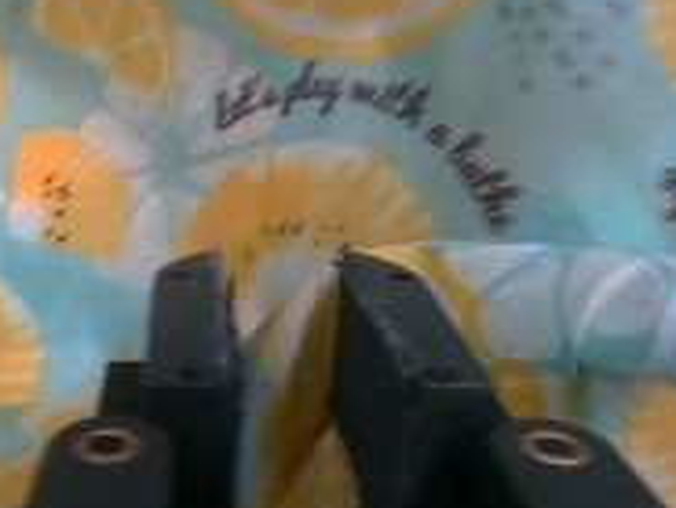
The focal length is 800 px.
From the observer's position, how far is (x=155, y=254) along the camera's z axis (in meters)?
0.131

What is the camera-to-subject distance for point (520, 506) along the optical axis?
0.065 m

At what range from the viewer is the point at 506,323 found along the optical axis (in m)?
0.105

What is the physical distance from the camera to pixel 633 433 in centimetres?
10.2

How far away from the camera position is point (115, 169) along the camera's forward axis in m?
0.142

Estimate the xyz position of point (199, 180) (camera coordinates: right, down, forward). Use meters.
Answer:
(-0.025, -0.013, 0.140)

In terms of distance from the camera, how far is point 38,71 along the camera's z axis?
15.6 cm

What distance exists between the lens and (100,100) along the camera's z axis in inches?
6.00

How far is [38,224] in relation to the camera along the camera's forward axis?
13.2 cm

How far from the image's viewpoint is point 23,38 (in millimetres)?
159

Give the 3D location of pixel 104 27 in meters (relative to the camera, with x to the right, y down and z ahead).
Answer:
(-0.048, -0.047, 0.158)
